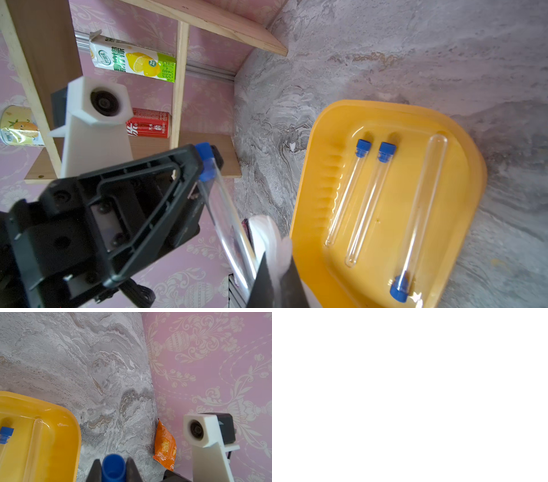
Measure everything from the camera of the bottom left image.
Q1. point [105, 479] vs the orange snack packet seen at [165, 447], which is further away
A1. orange snack packet seen at [165, 447]

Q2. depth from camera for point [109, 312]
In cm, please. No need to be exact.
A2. 44

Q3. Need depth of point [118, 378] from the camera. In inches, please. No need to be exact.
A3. 18

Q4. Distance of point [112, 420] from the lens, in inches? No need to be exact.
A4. 16

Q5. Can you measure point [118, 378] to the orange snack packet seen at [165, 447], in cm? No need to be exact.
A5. 29

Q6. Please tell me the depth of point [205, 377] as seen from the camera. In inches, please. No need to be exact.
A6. 25

